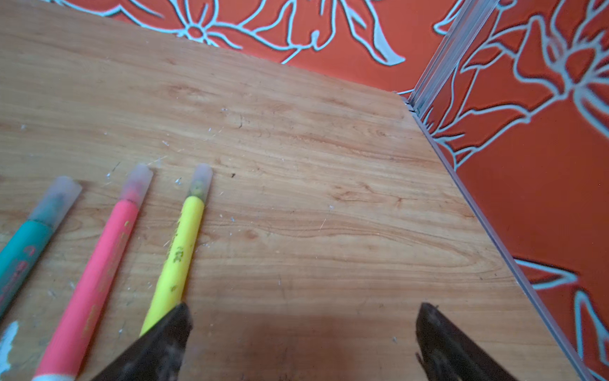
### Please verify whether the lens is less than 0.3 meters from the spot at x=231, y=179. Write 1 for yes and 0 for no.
1

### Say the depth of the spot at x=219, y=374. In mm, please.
134 millimeters or so.

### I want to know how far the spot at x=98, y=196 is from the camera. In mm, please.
That's 177 millimeters.

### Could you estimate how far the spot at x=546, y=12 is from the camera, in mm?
Close to 314 millimeters.

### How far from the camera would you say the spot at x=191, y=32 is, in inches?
I'd say 16.1 inches.

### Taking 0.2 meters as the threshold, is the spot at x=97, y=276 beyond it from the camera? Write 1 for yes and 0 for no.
0

